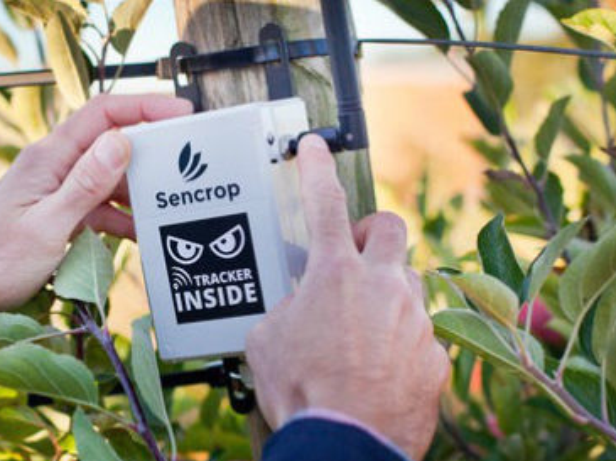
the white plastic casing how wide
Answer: 4.3 inches
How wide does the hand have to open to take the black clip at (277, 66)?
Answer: 0.7 inches
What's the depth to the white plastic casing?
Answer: 45.9 inches
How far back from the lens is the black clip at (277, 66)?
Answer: 47.2 inches
